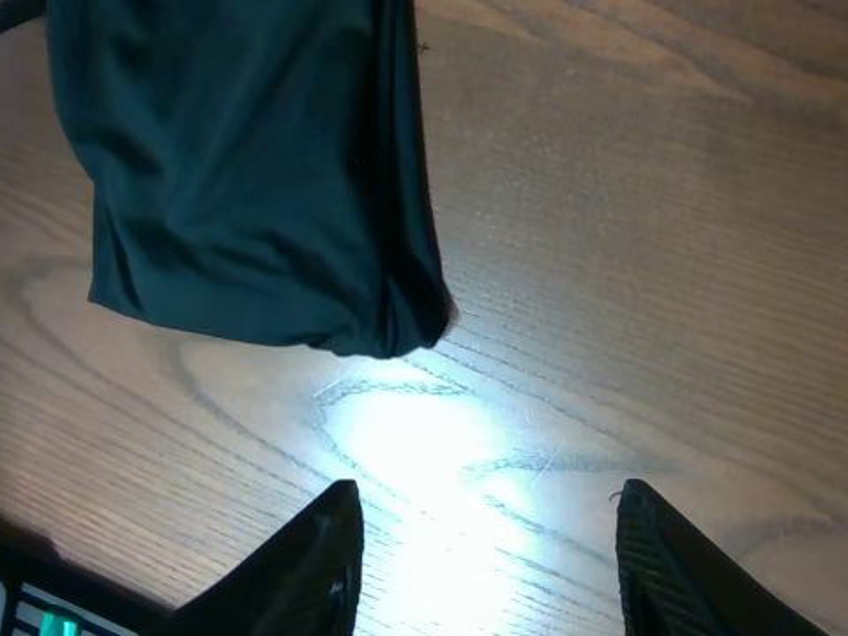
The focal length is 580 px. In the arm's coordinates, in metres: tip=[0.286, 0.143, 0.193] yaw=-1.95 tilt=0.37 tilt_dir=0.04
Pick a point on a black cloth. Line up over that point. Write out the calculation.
Black cloth: pixel (237, 105)
Spot straight below the gripper: (554, 346)
Offset right in the image ~ -0.171 m
Offset up in the image ~ 0.127 m
Image right, in the arm's axes = (cos(yaw), sin(yaw)) = (cos(-1.95), sin(-1.95)) = (-0.370, -0.929)
Image up, in the arm's axes = (-sin(yaw), cos(yaw)) = (0.929, -0.370)
Move = offset right * image right + offset up * image up = -0.171 * (-0.370, -0.929) + 0.127 * (0.929, -0.370) = (0.181, 0.112) m
Goal = tip + move = (0.286, 0.143) + (0.181, 0.112) = (0.467, 0.255) m
Distance to move = sqrt(0.181**2 + 0.112**2) = 0.213 m
Lined up to begin with (within 0.02 m)? 0.213 >= 0.02, so no
